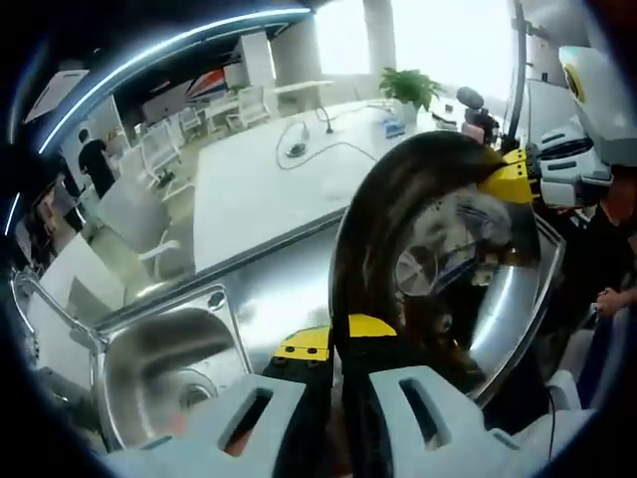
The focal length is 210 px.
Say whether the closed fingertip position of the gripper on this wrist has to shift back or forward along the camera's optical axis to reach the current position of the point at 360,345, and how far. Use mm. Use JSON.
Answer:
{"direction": "back", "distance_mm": 45}

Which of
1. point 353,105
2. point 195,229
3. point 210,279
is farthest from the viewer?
point 353,105

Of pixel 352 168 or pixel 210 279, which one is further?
pixel 352 168

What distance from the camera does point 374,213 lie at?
0.122 m

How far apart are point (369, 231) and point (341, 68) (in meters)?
4.608

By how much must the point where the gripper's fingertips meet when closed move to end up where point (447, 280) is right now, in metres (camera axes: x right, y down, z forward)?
(0.100, -0.010, 0.020)

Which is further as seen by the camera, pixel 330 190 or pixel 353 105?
pixel 353 105

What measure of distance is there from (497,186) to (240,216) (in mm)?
565

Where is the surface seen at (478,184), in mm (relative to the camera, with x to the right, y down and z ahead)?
(126, -36, 137)

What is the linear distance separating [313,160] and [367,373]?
2.425 ft

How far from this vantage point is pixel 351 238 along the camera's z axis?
116mm

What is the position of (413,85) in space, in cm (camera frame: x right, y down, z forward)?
(46.8, -75.9, 85.0)

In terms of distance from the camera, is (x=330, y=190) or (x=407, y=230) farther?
(x=330, y=190)

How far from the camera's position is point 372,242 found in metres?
0.125

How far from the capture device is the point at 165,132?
1.957 meters

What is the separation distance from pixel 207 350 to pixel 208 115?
3.924 meters

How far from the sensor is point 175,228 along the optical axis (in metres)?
1.110

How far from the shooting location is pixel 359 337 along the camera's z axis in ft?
0.278

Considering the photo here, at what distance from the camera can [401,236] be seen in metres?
0.137

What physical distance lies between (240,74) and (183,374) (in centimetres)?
604.1

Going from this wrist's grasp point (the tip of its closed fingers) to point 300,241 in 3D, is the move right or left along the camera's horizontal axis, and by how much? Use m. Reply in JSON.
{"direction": "left", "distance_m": 0.045}

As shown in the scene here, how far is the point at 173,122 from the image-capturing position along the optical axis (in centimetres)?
376.0

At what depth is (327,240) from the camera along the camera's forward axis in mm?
391

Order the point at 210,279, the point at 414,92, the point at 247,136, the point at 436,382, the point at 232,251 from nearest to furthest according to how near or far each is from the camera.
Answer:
the point at 436,382
the point at 210,279
the point at 232,251
the point at 414,92
the point at 247,136

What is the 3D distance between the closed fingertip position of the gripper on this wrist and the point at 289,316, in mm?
193

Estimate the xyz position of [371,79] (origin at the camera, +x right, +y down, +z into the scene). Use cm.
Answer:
(83.7, -267.7, 301.2)

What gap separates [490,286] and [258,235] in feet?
1.518
